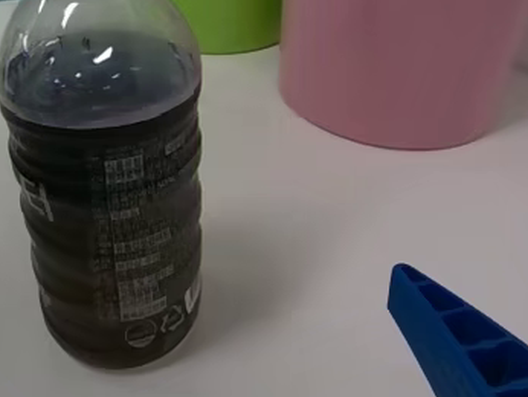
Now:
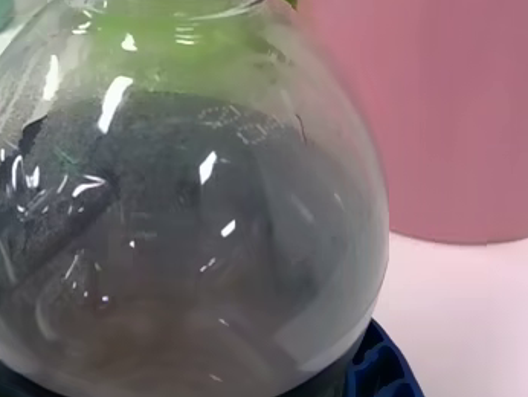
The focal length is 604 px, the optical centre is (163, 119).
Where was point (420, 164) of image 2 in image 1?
[368, 85]
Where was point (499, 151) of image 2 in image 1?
[426, 77]
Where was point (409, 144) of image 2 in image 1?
[360, 69]
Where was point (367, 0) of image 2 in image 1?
out of view
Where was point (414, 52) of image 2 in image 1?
out of view
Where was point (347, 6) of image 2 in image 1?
out of view
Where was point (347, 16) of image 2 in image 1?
out of view
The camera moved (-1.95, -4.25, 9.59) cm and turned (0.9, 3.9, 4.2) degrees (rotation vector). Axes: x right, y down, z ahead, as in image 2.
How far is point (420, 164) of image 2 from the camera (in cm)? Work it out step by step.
Match in image 1: (368, 85)
Lens distortion: small
Without the rotation = (368, 85) rotated by (-0.9, -3.9, -4.2) degrees = (320, 82)
Parallax in x = 320 − 420 = -100 px
Pixels from centre = 320 − 163 = 157 px
Depth = (focal length × move right − pixels from centre × move ahead) ÷ parallax = (604 × (-1.95) − 157 × 9.59) ÷ (-100) = (-1177.8 − 1505.63) ÷ (-100) = -2683.43 ÷ (-100) = 26.8 cm
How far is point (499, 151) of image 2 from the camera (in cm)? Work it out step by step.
Match in image 1: (426, 77)
Lens distortion: small
Without the rotation = (426, 77) rotated by (-0.9, -3.9, -4.2) degrees = (375, 70)
Parallax in x = 375 − 499 = -124 px
Pixels from centre = 375 − 163 = 212 px
Depth = (focal length × move right − pixels from centre × move ahead) ÷ parallax = (604 × (-1.95) − 212 × 9.59) ÷ (-124) = (-1177.8 − 2033.08) ÷ (-124) = -3210.88 ÷ (-124) = 25.9 cm
